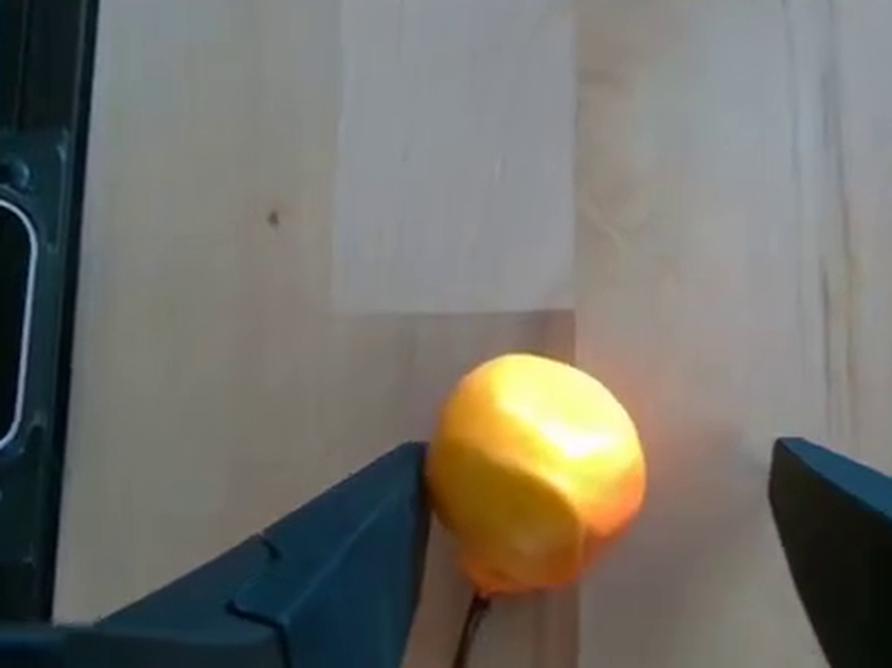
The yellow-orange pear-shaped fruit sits 2.1 cm from the gripper's fingertips.
